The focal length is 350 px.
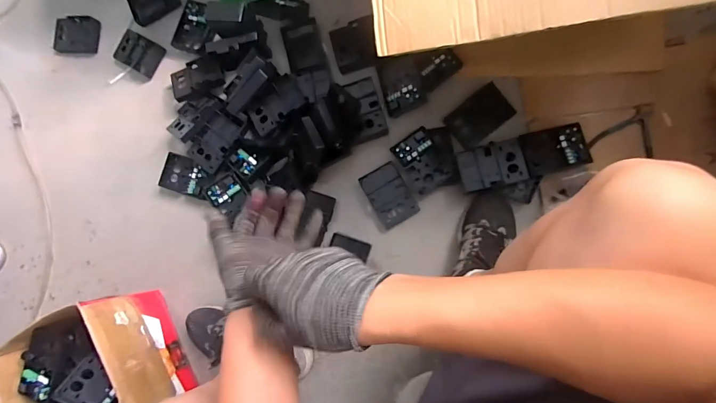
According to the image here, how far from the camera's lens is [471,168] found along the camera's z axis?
0.705 meters

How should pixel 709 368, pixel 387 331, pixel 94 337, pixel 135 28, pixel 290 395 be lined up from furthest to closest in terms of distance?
pixel 135 28 > pixel 94 337 > pixel 290 395 > pixel 387 331 > pixel 709 368

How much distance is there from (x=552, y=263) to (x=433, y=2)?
1.136 feet

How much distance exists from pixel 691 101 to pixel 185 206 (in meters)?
1.096

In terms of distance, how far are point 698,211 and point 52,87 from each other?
1.228m

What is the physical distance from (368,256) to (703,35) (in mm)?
805

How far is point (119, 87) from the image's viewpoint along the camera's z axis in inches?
34.38

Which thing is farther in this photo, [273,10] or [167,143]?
[167,143]

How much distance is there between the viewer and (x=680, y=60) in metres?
0.713

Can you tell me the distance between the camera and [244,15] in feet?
2.494

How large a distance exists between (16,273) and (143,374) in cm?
51.2

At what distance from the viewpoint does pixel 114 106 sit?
34.63 inches

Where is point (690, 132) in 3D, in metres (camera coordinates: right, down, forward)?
(0.644, -0.133, 0.686)

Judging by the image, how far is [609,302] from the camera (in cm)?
22.5

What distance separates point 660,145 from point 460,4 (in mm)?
536

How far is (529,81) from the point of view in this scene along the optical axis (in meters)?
0.721

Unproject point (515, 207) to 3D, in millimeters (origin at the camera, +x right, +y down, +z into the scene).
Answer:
(326, 12, 732)

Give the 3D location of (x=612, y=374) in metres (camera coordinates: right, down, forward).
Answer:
(0.154, 0.104, 0.214)

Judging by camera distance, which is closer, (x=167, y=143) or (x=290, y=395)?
(x=290, y=395)

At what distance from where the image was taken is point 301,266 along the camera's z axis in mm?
313

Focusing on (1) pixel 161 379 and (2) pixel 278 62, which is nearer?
(1) pixel 161 379

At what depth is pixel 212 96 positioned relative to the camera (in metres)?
0.817

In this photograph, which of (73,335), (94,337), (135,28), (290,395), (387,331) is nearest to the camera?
(387,331)
